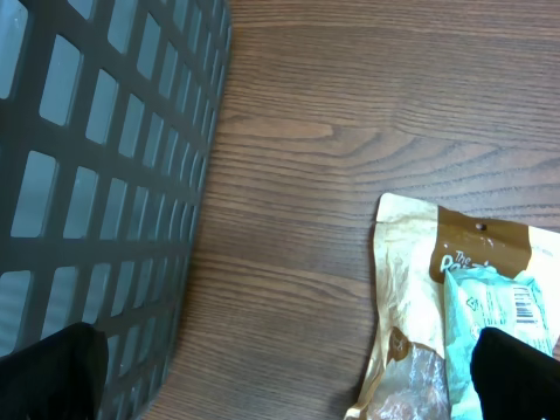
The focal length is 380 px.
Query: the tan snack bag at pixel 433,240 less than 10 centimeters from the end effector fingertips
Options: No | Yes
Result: No
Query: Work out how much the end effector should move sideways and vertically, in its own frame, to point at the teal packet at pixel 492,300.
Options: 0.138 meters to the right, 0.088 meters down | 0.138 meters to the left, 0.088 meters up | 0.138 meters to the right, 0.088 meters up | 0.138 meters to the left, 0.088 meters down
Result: 0.138 meters to the right, 0.088 meters down
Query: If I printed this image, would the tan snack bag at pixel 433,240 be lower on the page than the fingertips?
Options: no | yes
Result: no
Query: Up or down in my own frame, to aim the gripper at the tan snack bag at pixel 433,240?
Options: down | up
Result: down
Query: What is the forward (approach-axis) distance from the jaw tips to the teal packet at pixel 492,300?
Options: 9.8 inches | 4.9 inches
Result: 4.9 inches
